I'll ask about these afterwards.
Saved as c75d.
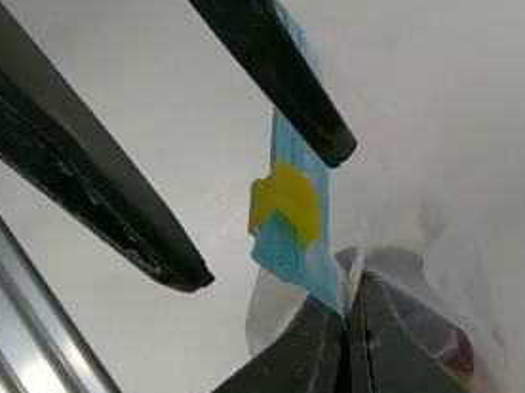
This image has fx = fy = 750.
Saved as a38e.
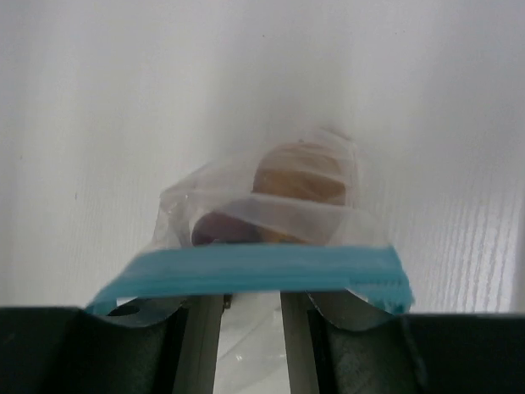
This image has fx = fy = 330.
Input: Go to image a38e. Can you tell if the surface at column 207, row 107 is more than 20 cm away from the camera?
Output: Yes
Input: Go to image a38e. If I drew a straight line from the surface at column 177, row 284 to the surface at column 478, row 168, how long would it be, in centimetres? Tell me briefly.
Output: I'd say 19.2 cm.
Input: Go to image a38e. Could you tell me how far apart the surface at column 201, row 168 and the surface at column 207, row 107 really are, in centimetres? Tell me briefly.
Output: Close to 4.8 cm.
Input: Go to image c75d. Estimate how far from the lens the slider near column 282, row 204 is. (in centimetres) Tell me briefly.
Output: About 11.9 cm.
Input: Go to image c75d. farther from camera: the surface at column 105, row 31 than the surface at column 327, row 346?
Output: Yes
